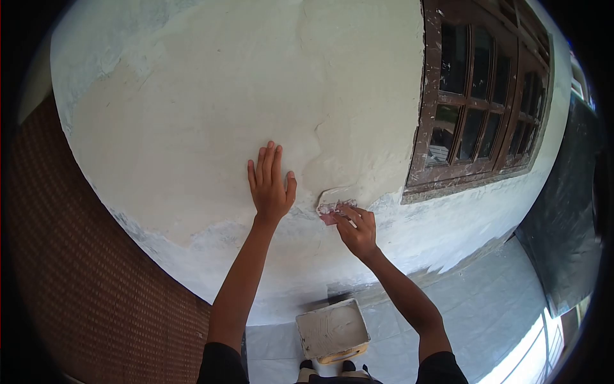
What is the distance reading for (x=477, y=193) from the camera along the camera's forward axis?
57.2cm

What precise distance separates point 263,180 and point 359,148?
0.690 ft

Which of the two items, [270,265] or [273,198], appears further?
[270,265]

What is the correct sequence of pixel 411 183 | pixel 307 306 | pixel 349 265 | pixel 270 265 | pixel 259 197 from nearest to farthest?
pixel 259 197
pixel 411 183
pixel 270 265
pixel 349 265
pixel 307 306

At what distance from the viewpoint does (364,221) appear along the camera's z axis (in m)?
0.43

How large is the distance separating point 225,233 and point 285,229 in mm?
174

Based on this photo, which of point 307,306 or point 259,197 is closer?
point 259,197

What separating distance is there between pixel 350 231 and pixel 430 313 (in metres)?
0.29

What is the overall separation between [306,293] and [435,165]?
803 millimetres

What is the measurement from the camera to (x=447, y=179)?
0.55 m

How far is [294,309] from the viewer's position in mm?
1078

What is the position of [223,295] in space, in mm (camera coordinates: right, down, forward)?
(-167, 199, 335)

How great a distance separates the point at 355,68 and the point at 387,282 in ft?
1.53

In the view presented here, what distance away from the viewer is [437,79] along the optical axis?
0.32 m

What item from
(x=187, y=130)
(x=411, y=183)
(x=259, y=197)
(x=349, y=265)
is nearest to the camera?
(x=187, y=130)

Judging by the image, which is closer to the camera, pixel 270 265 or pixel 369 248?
pixel 369 248

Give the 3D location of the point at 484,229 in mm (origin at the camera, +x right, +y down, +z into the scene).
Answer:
(1162, 212, 868)

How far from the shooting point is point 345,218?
453 millimetres

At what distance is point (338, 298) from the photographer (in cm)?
103.4

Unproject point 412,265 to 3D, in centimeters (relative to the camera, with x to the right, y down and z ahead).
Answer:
(57.1, 36.9, 90.0)

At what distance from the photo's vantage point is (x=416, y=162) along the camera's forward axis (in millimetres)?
482

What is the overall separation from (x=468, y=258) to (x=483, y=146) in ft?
4.06

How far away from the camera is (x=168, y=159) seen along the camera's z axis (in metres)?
0.34
